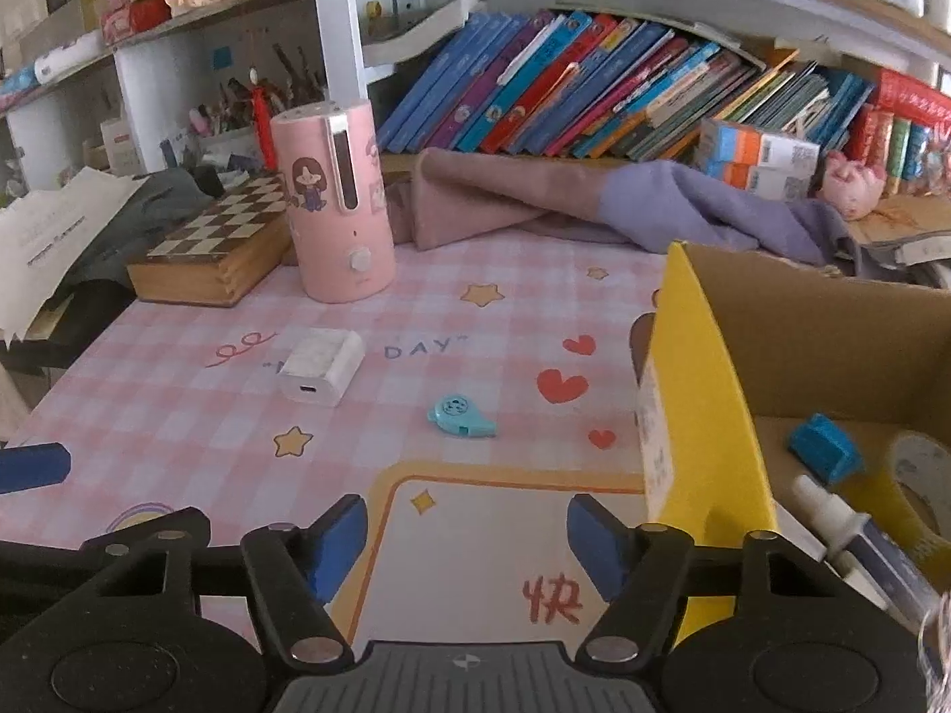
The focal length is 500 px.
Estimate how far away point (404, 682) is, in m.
0.05
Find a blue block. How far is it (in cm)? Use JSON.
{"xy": [824, 446], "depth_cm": 24.1}
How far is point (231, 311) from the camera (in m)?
0.43
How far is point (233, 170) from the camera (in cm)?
68.6
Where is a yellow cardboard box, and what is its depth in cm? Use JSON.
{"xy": [696, 422], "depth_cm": 18.4}
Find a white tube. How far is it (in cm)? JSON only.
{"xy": [844, 529], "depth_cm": 19.5}
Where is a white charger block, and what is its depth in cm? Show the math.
Position in the image: (321, 368)
Edges: (300, 401), (340, 329)
Apparent size = √((340 - 300)² + (401 - 329)²) = 82 px
Real size ≈ 5.7 cm
Distance from the camera = focal length × real size / apparent size = 500 × 5.7 / 82 = 34.8 cm
